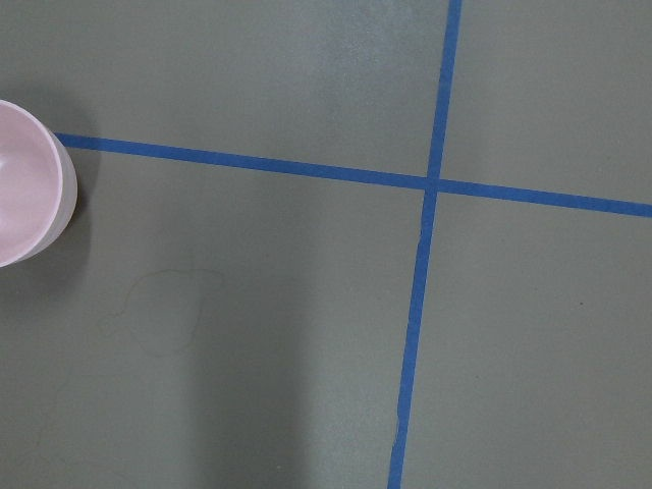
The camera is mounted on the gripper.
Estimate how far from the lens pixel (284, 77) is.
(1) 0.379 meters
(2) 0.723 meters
(1) 0.379 meters
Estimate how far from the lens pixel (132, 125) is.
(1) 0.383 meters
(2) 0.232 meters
(1) 0.383 meters
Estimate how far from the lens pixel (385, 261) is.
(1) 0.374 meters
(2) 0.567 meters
(1) 0.374 meters
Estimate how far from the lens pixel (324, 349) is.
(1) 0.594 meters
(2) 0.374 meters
(2) 0.374 meters
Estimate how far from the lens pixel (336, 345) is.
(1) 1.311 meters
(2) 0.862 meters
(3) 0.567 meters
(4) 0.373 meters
(4) 0.373 meters
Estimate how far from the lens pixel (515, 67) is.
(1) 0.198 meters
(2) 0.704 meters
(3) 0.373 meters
(3) 0.373 meters
